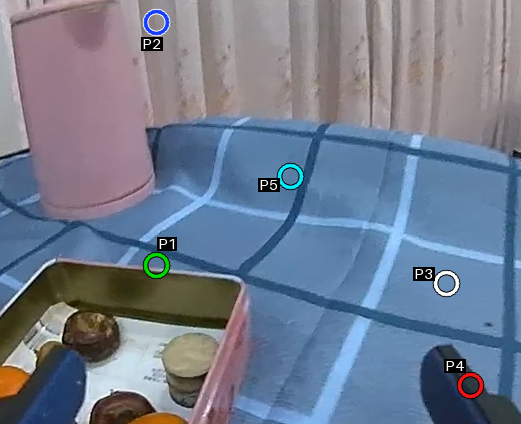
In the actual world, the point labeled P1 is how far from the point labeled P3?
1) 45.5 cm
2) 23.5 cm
2) 23.5 cm
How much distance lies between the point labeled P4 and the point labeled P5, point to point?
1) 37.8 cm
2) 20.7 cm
1) 37.8 cm
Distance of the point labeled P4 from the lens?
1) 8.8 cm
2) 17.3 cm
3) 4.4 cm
1) 8.8 cm
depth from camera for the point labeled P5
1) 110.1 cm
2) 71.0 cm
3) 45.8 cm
3) 45.8 cm
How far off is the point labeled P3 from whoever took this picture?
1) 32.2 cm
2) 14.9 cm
1) 32.2 cm
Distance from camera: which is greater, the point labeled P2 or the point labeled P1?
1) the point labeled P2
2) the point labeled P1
1) the point labeled P2
